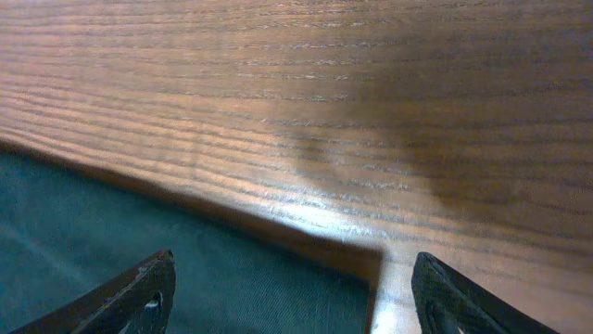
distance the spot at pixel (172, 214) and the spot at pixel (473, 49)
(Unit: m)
0.163 m
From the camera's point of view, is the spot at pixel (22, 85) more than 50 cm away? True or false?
False
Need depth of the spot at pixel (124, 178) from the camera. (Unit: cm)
18.1 cm
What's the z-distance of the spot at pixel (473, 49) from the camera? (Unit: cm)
11.4 cm
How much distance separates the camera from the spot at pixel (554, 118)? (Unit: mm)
106 mm
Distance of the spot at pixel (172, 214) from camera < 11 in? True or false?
True
